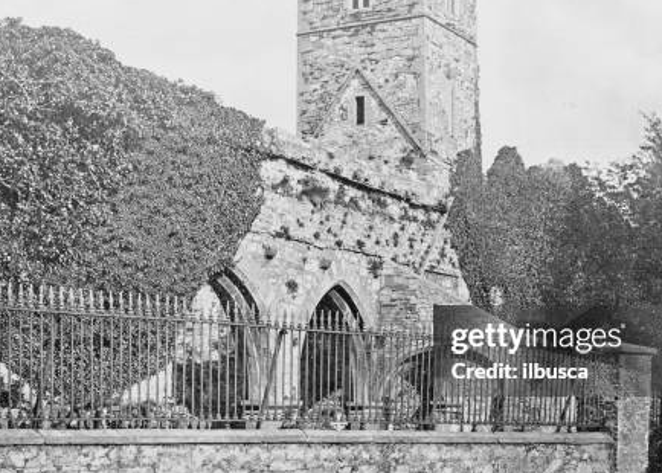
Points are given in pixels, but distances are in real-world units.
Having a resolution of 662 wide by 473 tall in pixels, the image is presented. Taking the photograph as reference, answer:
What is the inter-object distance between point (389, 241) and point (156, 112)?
677cm

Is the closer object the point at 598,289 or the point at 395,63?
the point at 598,289

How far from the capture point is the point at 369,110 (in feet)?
98.3

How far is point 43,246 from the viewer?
1725cm

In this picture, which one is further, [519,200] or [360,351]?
[519,200]

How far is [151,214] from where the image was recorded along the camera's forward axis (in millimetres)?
18536

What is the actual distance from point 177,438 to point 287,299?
8122mm

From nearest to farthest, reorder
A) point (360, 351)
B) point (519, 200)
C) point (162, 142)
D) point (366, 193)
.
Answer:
point (360, 351) < point (162, 142) < point (366, 193) < point (519, 200)

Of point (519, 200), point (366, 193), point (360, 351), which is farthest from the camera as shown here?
point (519, 200)

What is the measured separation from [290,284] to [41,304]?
28.3 feet

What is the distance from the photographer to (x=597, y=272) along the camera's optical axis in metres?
24.3

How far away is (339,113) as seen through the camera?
29930 millimetres

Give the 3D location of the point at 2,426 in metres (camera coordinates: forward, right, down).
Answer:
(12.44, -3.00, 1.73)

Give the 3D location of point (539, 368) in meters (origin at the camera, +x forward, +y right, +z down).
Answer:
(16.17, 2.48, 1.57)

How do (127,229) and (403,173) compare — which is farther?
(403,173)

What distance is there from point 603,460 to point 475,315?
8.59m

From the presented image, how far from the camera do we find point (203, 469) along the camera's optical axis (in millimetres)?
13254

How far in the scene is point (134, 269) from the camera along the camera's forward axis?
18176 millimetres

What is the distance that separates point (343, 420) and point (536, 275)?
11544mm

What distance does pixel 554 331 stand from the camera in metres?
17.5

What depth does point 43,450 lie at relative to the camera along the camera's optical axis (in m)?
12.4

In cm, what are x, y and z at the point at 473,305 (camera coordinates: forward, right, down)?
(2649, 279, 136)

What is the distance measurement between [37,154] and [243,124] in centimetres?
406
